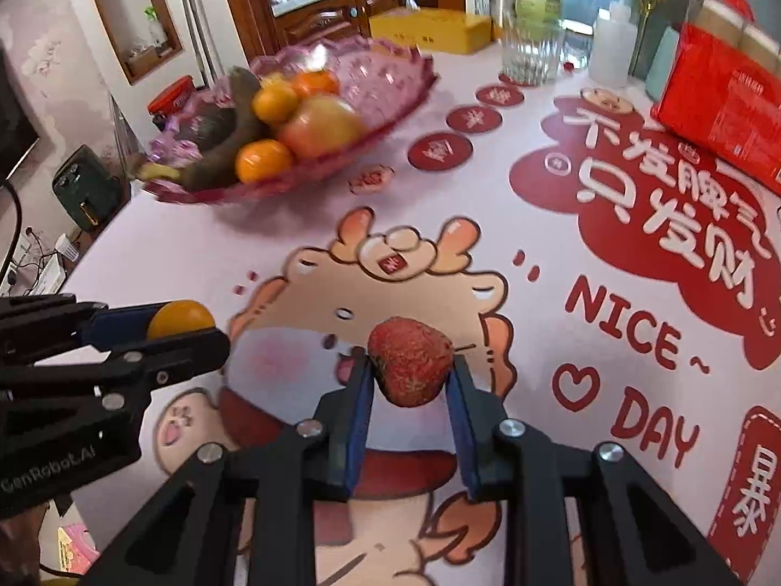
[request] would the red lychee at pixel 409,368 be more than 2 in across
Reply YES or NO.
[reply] NO
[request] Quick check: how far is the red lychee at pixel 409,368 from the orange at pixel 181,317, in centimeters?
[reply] 9.9 cm
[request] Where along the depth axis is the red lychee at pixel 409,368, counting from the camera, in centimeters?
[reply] Maybe 10.5 cm.
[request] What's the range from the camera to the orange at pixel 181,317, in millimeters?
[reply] It's roughly 118 mm from the lens.
